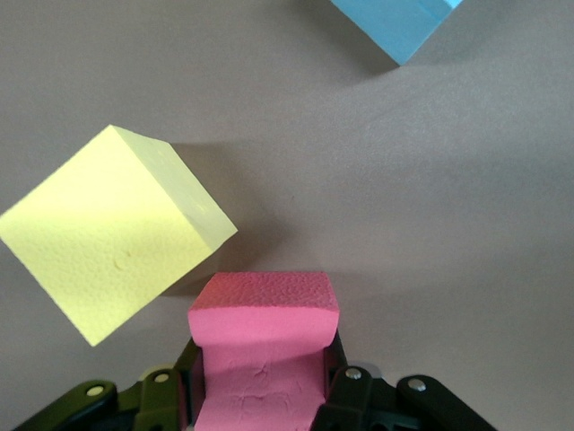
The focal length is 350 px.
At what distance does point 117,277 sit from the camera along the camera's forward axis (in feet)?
0.420

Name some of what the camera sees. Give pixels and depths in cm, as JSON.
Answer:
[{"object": "red block", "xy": [262, 358], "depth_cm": 13.3}]

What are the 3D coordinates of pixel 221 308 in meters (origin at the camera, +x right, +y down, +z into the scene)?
(-0.026, 0.034, 0.131)

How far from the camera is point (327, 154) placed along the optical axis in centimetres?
18.6

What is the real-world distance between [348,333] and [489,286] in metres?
0.082

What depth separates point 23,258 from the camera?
12.7 centimetres

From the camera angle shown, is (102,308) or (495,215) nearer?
(102,308)

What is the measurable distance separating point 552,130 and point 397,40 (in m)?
0.099

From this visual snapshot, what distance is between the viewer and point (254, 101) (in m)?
0.184

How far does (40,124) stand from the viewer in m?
0.185

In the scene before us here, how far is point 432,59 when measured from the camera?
0.594 feet

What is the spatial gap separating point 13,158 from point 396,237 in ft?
0.700

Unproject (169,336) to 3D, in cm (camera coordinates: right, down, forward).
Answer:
(-6.8, 6.7, 19.5)

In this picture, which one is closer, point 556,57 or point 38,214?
point 38,214

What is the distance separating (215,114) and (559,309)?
21.8 centimetres

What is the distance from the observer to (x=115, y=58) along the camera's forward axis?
0.598 ft

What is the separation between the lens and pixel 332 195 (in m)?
0.187
